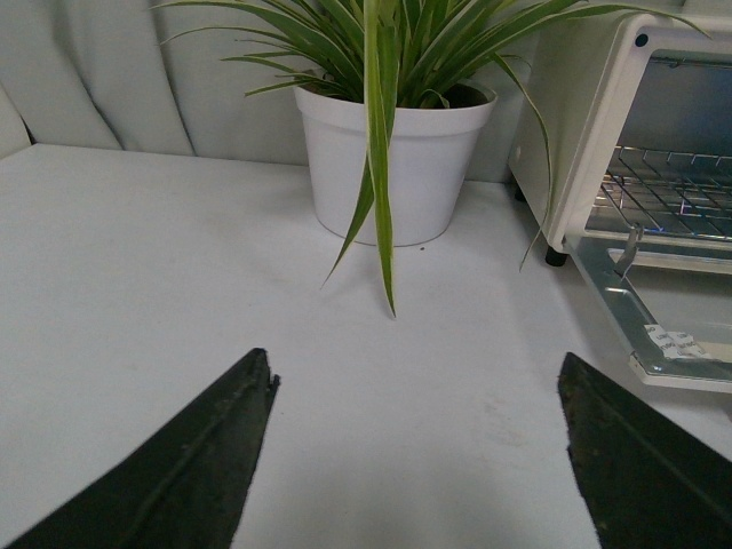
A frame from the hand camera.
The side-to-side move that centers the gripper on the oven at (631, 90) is 0.172 metres right.
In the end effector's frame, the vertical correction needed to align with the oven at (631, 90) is 0.028 metres up.
